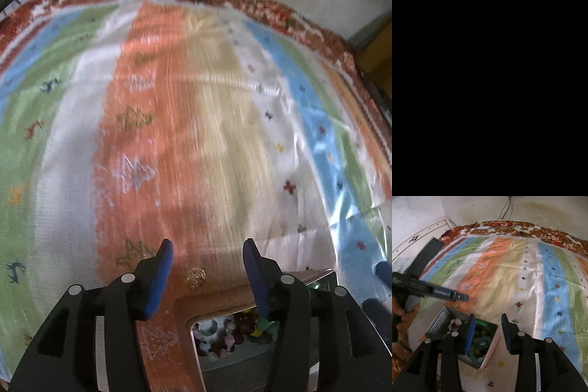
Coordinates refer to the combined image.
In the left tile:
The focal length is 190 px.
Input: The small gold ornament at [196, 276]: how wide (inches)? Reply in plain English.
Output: The small gold ornament at [196, 276] has a width of 0.8 inches.
